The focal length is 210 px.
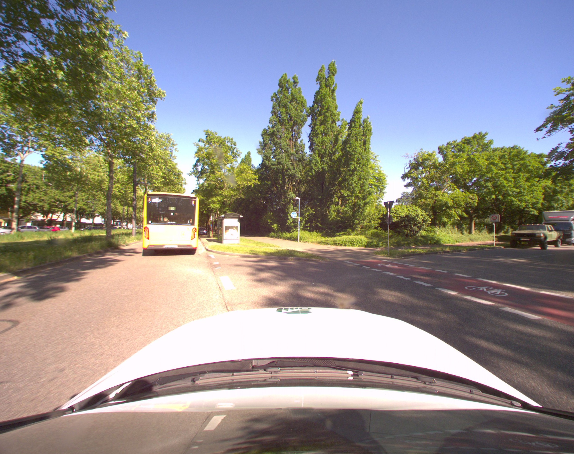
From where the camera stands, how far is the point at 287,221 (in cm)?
2674

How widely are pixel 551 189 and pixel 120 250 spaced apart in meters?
48.9

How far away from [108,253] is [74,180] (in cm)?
3515

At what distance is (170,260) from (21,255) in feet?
16.0

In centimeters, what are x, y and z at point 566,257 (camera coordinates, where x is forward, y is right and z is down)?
(1244, 1595, 179)

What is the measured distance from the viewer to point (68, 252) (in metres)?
9.99

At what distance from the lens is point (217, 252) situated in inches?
507

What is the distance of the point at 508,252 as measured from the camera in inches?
592

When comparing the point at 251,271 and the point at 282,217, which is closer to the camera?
the point at 251,271

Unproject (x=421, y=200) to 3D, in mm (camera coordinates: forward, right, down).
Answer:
(21782, 13230, -2556)

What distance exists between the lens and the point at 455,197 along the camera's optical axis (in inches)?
791

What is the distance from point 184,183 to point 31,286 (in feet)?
132

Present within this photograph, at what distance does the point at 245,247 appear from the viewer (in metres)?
14.9

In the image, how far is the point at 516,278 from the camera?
6943 mm

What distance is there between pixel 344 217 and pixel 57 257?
21576 millimetres

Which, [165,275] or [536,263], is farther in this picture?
[536,263]

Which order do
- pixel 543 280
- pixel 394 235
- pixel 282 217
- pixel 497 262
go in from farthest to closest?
1. pixel 282 217
2. pixel 394 235
3. pixel 497 262
4. pixel 543 280

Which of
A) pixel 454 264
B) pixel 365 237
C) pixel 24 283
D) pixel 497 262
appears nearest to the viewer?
pixel 24 283

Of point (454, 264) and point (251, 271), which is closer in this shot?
point (251, 271)

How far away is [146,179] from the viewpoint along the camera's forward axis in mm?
28357

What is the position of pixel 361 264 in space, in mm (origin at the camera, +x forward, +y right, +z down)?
(9346, 3069, 1649)

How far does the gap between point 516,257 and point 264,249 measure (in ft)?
47.1

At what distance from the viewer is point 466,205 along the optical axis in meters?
23.1
